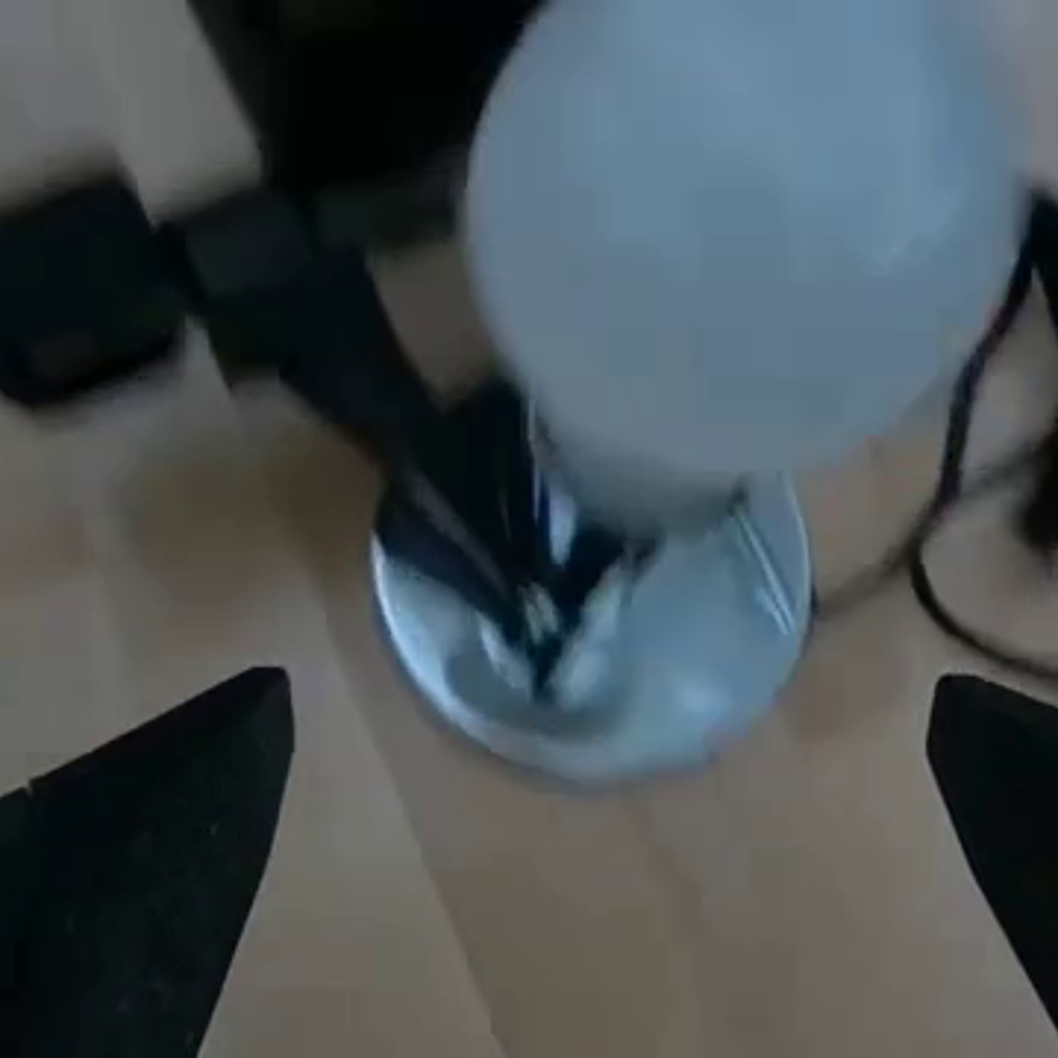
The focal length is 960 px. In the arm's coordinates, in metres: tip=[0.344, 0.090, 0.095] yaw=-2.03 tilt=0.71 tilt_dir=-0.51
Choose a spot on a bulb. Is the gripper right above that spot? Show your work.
Bulb: pixel (733, 239)
Going straight down, the gripper lands at: (543, 786)
Gap right in the picture ≈ 0.008 m
Gap up in the picture ≈ 0.038 m
Picture right, in the arm's axes = (cos(yaw), sin(yaw)) = (cos(-2.03), sin(-2.03)) = (-0.443, -0.896)
Picture up, in the arm's axes = (-sin(yaw), cos(yaw)) = (0.896, -0.443)
Move = gap right · picture right + gap up · picture up = 0.008 · (-0.443, -0.896) + 0.038 · (0.896, -0.443) = (0.031, -0.024) m
New position = tip + move = (0.344, 0.090) + (0.031, -0.024) = (0.375, 0.066) m
Length of the move = √(0.031² + (-0.024)²) = 0.039 m
Lined up (within 0.02 m)? 0.039 ≥ 0.02, so no
